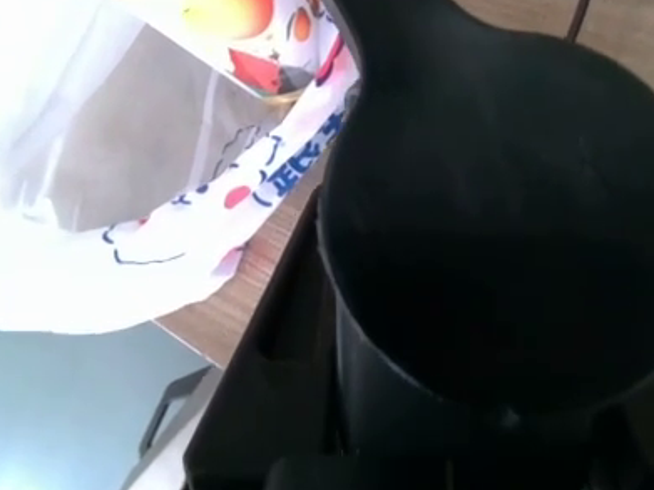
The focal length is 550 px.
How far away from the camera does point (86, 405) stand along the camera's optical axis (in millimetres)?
1372

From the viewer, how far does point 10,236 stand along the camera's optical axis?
34.3 cm

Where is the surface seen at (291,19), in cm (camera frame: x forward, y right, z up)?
(26.6, -1.7, 11.1)

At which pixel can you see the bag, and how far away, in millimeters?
(56, 173), 384 millimeters

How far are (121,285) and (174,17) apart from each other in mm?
126

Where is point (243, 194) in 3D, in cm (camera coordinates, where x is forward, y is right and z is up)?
(26.1, -3.9, 2.4)

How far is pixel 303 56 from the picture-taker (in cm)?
28.6

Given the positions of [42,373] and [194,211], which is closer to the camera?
[194,211]

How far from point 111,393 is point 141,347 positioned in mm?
134

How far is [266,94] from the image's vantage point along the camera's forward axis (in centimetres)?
32.0

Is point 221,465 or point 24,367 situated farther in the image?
point 24,367

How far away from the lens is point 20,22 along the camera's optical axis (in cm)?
30.0

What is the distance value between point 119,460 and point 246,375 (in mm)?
1379

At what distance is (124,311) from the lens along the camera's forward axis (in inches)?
12.42

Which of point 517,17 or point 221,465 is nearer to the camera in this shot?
point 221,465

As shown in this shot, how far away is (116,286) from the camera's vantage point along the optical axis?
0.896 ft

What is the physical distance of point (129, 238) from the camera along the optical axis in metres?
0.259

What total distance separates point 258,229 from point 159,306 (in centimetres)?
7.0
